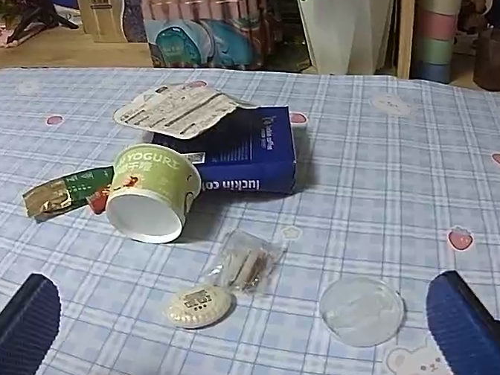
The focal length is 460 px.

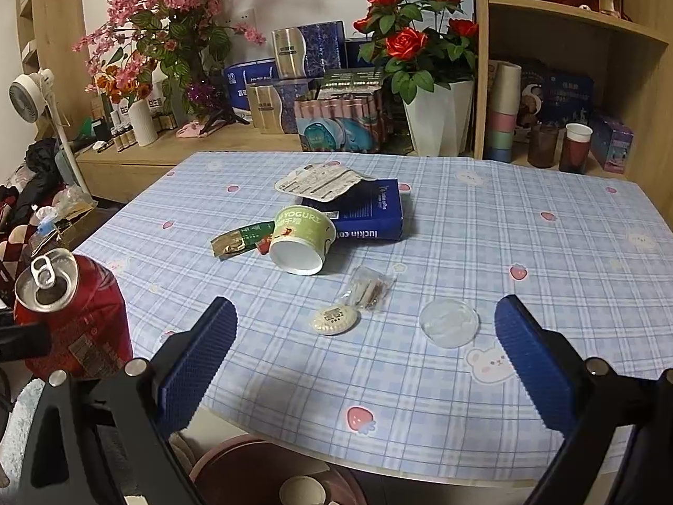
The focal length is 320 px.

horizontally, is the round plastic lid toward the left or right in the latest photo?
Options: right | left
right
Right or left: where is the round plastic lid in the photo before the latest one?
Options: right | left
right
